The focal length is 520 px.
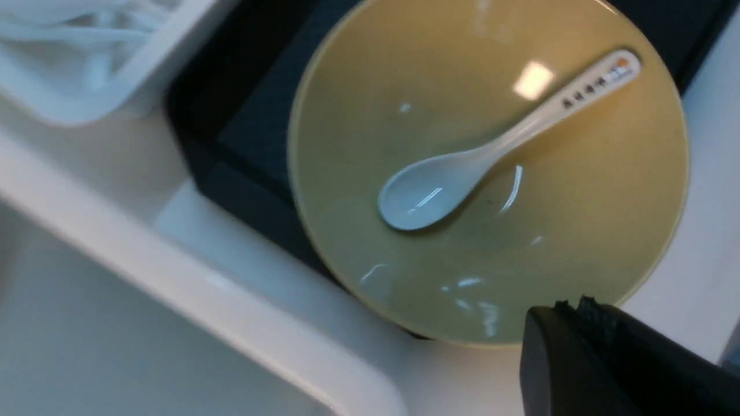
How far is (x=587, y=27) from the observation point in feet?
1.048

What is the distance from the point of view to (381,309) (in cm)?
26.6

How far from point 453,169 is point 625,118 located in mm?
106

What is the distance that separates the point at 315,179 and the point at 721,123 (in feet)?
0.993

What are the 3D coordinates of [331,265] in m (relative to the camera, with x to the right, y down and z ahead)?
(-0.021, 0.027, 0.270)

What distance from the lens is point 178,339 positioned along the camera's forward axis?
0.345 meters

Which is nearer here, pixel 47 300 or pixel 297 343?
pixel 297 343

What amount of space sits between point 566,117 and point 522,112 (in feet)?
0.105

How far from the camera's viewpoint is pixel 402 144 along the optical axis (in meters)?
0.358

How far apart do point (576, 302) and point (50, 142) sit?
36.3 cm

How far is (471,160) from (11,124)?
32.0 cm

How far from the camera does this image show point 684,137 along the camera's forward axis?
287 mm

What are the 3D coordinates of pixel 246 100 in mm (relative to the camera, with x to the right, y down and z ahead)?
(-90, -82, 376)

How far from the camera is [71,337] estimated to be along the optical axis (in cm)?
34.3

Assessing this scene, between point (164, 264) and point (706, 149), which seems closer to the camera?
point (164, 264)

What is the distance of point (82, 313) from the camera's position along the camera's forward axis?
0.346 metres

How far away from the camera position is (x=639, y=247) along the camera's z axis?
28.6 cm

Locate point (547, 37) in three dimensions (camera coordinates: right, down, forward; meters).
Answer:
(0.112, -0.113, 0.334)

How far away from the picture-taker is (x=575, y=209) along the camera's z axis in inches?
12.86

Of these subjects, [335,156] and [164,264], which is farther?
[335,156]

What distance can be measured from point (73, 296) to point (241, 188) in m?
0.133
